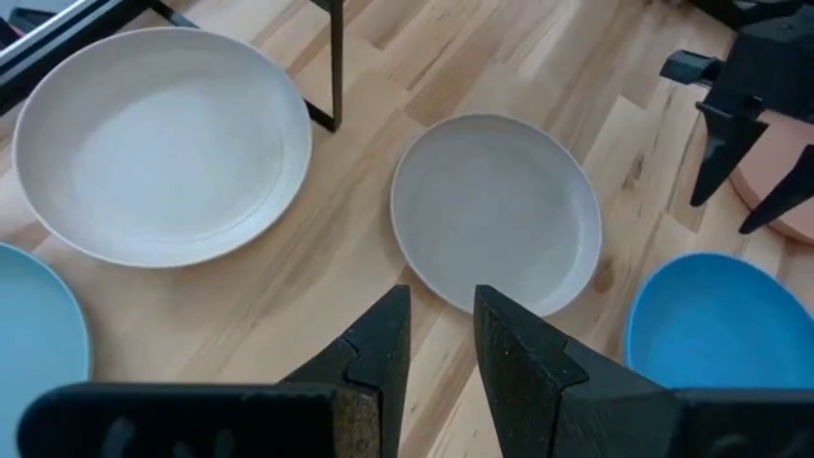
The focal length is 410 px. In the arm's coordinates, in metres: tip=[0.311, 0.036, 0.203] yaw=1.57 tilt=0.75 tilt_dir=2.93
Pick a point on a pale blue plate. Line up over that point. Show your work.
Pale blue plate: pixel (43, 330)
Going straight down, the gripper lands at: (369, 364)
Offset right in the picture ≈ -0.214 m
Offset up in the picture ≈ 0.018 m
Picture right, in the arm's axes = (cos(yaw), sin(yaw)) = (cos(1.57), sin(1.57)) = (0.001, 1.000)
Picture up, in the arm's axes = (-sin(yaw), cos(yaw)) = (-1.000, 0.001)
Move = offset right × picture right + offset up × picture up = -0.214 × (0.001, 1.000) + 0.018 × (-1.000, 0.001) = (-0.018, -0.214) m
New position = tip + move = (0.311, 0.036) + (-0.018, -0.214) = (0.293, -0.178) m
Distance to move = √((-0.018)² + (-0.214)²) = 0.215 m
Lined up before the move (within 0.02 m)? 0.215 ≥ 0.02, so no
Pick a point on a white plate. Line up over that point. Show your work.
White plate: pixel (162, 134)
Going straight down, the gripper lands at: (369, 364)
Offset right in the picture ≈ -0.175 m
Offset up in the picture ≈ 0.176 m
Picture right, in the arm's axes = (cos(yaw), sin(yaw)) = (cos(1.57), sin(1.57)) = (0.001, 1.000)
Picture up, in the arm's axes = (-sin(yaw), cos(yaw)) = (-1.000, 0.001)
Move = offset right × picture right + offset up × picture up = -0.175 × (0.001, 1.000) + 0.176 × (-1.000, 0.001) = (-0.176, -0.175) m
New position = tip + move = (0.311, 0.036) + (-0.176, -0.175) = (0.135, -0.139) m
Distance to move = √((-0.176)² + (-0.175)²) = 0.248 m
Lined up before the move (within 0.02 m)? 0.248 ≥ 0.02, so no
